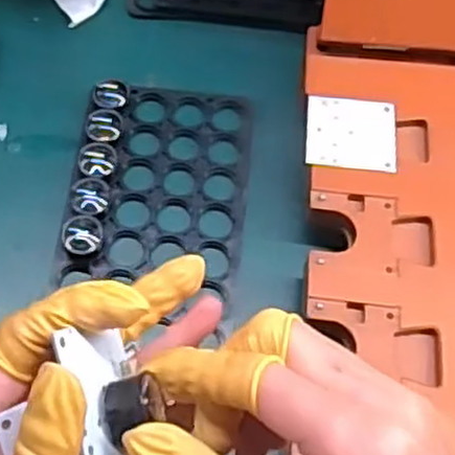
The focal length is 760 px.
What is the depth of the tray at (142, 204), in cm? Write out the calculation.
Opposite edges: (156, 86), (129, 281)
Physical size ~ 11.1 cm
Size in pixels = sqrt((156 - 129)**2 + (281 - 86)**2) = 197 px
Depth = focal length * physical size / size in pixels = 760 * 11.1 / 197 = 42.8 cm
